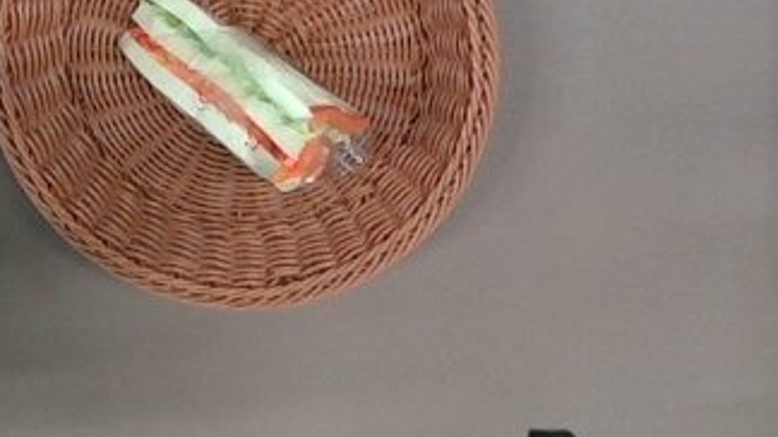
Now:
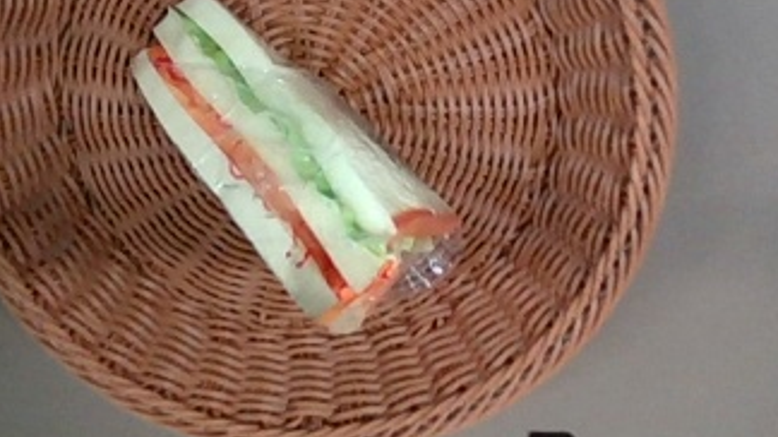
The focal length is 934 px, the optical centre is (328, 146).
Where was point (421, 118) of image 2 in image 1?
[328, 51]
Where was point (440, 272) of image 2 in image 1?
[361, 160]
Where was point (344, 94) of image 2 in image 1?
[271, 42]
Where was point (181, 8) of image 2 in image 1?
out of view
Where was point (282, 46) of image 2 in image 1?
[223, 15]
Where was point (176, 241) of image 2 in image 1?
[169, 168]
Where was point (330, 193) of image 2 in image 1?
[267, 99]
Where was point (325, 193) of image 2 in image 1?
[264, 100]
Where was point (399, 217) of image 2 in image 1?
[314, 108]
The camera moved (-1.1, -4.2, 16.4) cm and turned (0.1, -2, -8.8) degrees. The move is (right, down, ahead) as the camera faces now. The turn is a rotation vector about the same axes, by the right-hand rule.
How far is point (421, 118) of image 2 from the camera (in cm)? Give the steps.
Match in image 1: (328, 51)
Lens distortion: small
Corrected for the turn = (328, 51) rotated by (-0.1, 2, 8.8) degrees = (375, 56)
Disparity in y = 56 - 118 = -62 px
Pixels from centre = 56 - 146 = -90 px
Depth = (focal length · move down - pixels from centre · move ahead) / disparity = (934 · (-4.2) - (-90) · 16.4) / (-62) = (-3922.8 - (-1476)) / (-62) = -2446.8 / (-62) = 39.5 cm
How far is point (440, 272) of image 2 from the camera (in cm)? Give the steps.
Match in image 1: (361, 160)
Lens distortion: small
Corrected for the turn = (361, 160) rotated by (-0.1, 2, 8.8) degrees = (391, 169)
Disparity in y = 169 - 272 = -103 px
Pixels from centre = 169 - 146 = 23 px
Depth = (focal length · move down - pixels from centre · move ahead) / disparity = (934 · (-4.2) - 23 · 16.4) / (-103) = (-3922.8 - 377.2) / (-103) = -4300 / (-103) = 41.7 cm
